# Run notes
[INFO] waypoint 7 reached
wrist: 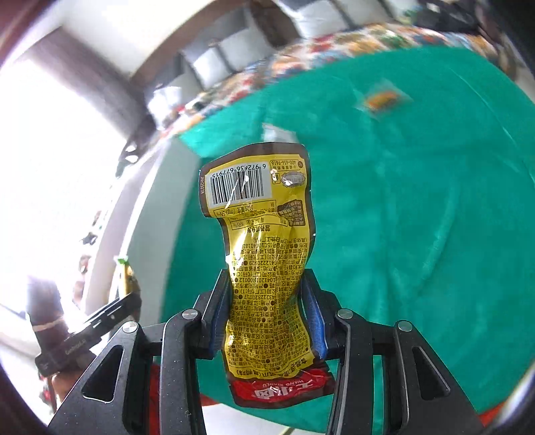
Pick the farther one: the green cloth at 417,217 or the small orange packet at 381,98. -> small orange packet
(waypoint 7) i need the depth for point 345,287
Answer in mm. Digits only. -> 191
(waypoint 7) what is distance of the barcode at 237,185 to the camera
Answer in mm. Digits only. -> 105
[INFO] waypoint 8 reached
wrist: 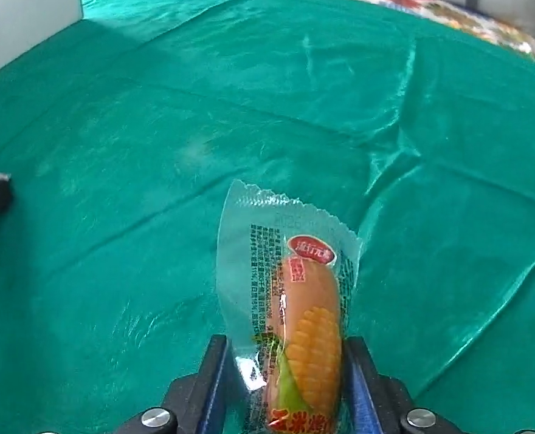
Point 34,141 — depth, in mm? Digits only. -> 210
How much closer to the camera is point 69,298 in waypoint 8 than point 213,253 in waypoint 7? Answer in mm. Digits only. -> 180
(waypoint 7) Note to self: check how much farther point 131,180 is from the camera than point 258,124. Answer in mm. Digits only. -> 137
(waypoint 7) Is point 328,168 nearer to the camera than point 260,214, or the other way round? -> point 260,214
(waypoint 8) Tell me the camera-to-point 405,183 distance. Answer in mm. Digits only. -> 194
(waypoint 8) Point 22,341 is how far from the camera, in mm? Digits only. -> 122
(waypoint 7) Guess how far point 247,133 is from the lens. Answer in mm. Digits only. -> 431
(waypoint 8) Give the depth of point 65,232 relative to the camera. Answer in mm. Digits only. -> 161
